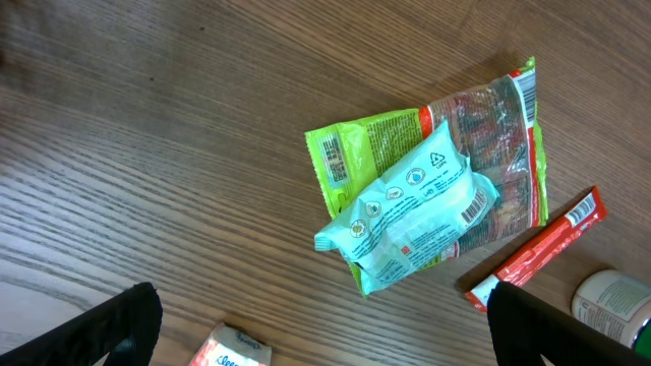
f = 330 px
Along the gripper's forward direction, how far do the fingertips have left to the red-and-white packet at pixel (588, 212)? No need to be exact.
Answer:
0.18 m
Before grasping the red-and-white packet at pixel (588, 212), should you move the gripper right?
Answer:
Yes
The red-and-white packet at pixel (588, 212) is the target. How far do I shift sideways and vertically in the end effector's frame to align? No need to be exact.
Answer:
0.24 m to the right; 0.08 m down
